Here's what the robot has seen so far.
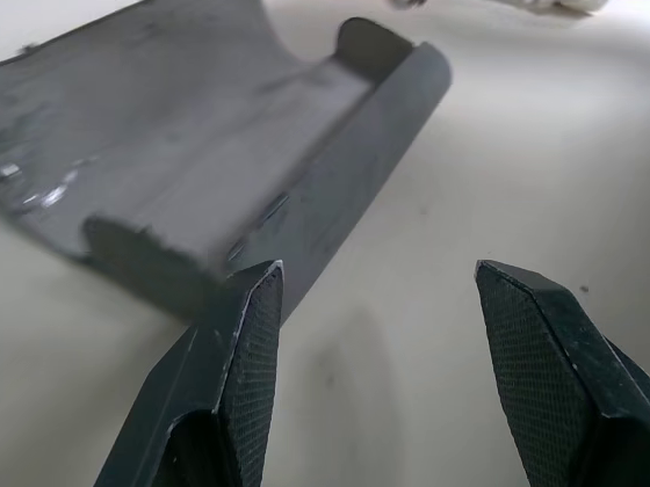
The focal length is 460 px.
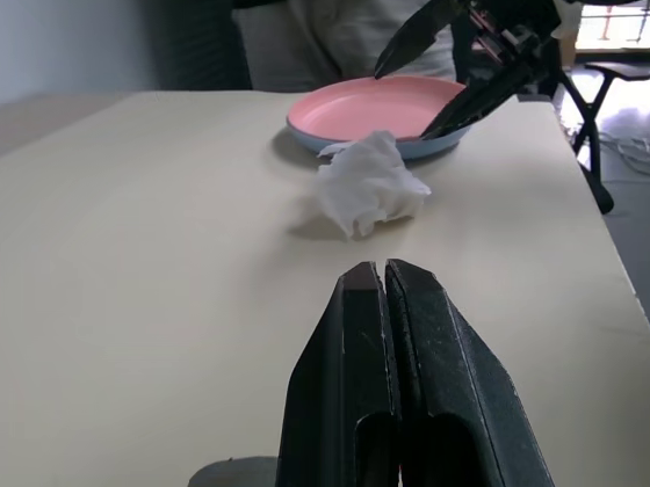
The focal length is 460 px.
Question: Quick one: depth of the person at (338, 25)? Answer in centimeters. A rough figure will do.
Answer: 78

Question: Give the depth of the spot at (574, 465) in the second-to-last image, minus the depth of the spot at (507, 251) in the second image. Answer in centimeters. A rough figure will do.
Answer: -23

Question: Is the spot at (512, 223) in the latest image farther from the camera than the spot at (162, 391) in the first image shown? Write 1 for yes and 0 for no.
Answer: 1

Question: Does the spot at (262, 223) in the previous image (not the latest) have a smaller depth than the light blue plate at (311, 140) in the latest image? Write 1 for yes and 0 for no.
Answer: 1

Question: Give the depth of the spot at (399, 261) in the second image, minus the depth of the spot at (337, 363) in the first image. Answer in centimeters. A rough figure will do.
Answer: -4

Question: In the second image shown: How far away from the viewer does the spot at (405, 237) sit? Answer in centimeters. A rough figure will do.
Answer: 31

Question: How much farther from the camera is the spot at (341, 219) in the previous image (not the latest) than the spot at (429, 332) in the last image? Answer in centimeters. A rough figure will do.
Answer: 7

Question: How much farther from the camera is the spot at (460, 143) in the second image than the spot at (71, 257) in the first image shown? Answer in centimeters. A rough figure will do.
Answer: 30

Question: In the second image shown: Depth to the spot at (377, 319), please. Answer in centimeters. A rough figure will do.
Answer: 7

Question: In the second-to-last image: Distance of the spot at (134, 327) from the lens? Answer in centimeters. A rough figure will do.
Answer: 13

